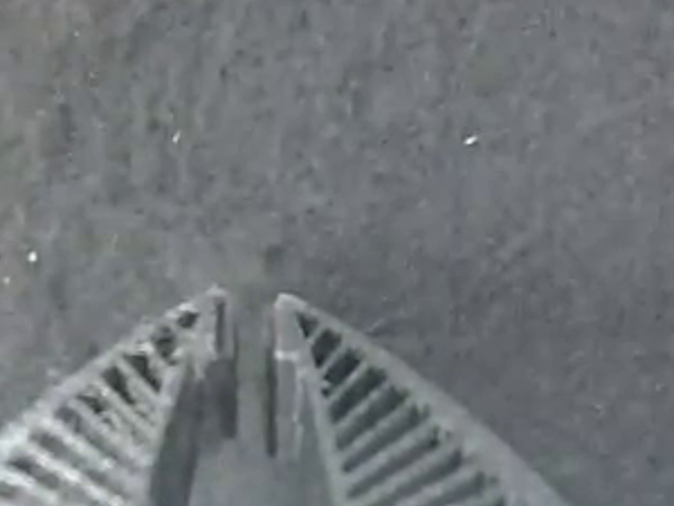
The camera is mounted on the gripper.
- the surface at x=513, y=138 range from camera (centimeters): 13.2
- lens-to-surface at x=374, y=28 distance (centimeters): 13.8
- camera range to the surface at x=88, y=91 (centimeters): 13.9
- dist the surface at x=88, y=91 to the surface at x=654, y=73 (centimeters): 7.6
